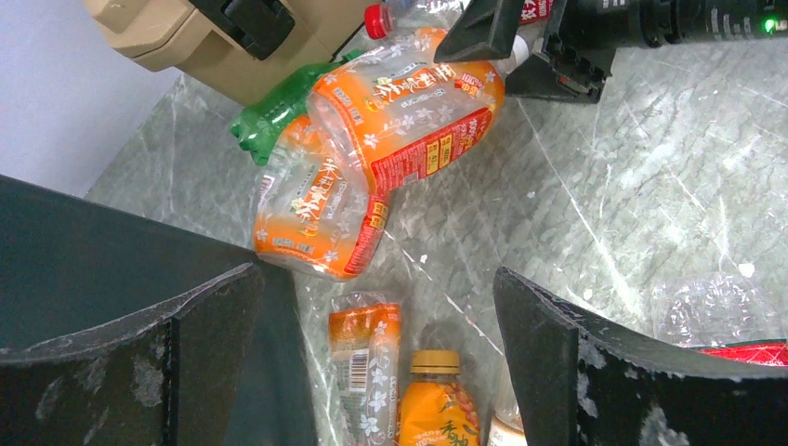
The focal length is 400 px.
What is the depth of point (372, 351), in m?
0.32
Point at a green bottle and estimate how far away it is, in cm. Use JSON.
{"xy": [261, 121], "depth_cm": 40.1}
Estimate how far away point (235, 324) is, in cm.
12.5
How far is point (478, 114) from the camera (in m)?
0.31
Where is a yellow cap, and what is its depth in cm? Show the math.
Location: (433, 361)
Edge pixels: (412, 362), (459, 362)
Size in pixels = 459 - 412 = 47 px
Real size ≈ 3.8 cm
Distance from the camera = focal length × real size / size in pixels = 400 × 3.8 / 47 = 32.3 cm
